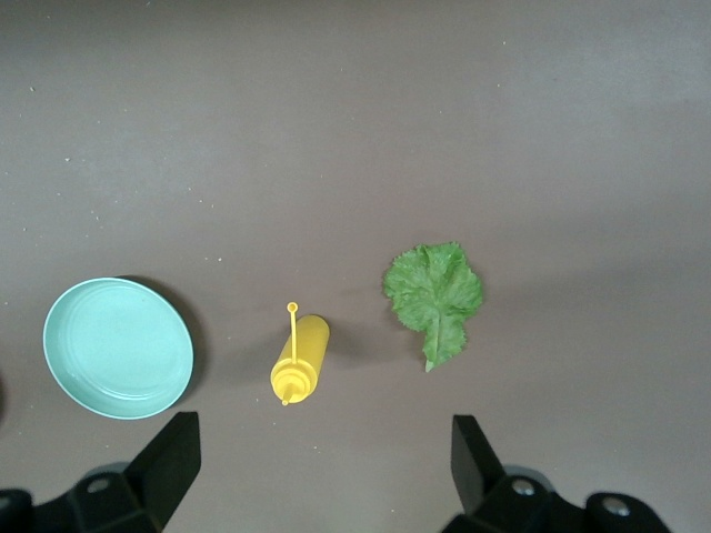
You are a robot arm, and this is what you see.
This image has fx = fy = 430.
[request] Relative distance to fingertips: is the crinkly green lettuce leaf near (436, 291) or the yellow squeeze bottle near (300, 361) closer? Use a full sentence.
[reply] In the comparison of the crinkly green lettuce leaf near (436, 291) and the yellow squeeze bottle near (300, 361), the gripper's nearest is the yellow squeeze bottle.
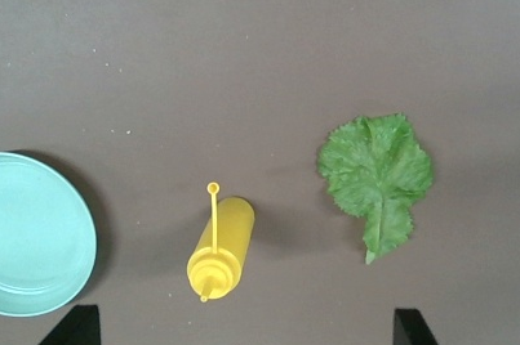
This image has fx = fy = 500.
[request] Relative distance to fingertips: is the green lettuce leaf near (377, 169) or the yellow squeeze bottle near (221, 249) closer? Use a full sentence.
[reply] In the comparison of the green lettuce leaf near (377, 169) and the yellow squeeze bottle near (221, 249), the gripper's nearest is the yellow squeeze bottle.
